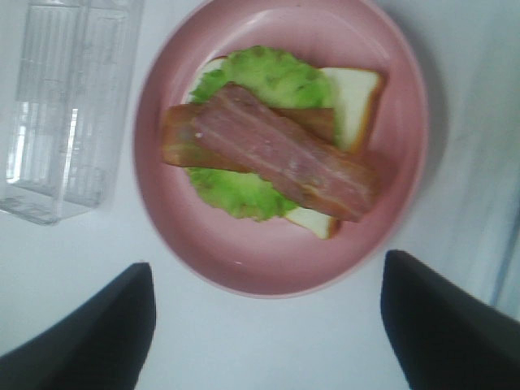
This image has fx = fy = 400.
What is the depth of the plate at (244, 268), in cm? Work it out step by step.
Physical size ≈ 20.0 cm
Edge pixels: (134, 148), (426, 148)
Apparent size = 426 - 134 = 292 px
Distance from the camera = focal length × physical size / apparent size = 400 × 20.0 / 292 = 27.4 cm
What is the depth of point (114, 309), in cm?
9.1
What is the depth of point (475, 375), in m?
0.072
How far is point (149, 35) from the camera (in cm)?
33.3
